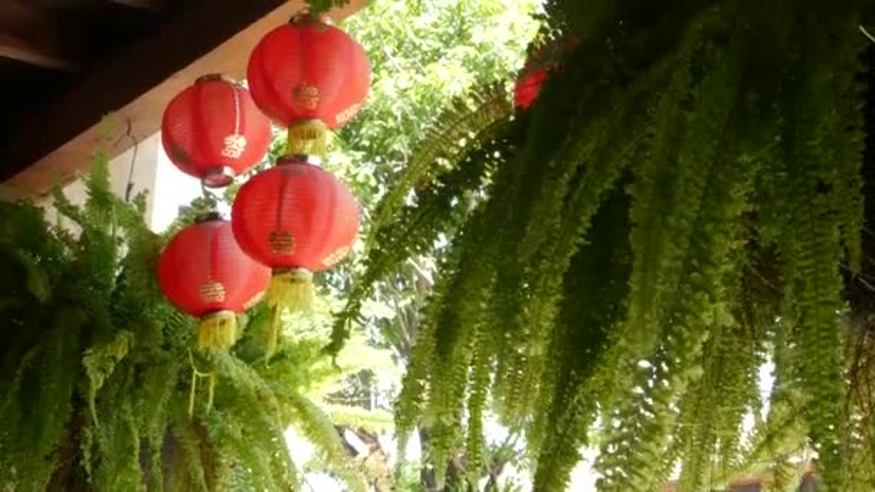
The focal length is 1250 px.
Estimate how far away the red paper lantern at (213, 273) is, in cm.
200.4
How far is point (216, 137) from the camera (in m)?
2.221
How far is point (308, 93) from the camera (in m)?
1.993
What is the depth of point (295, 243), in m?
1.896
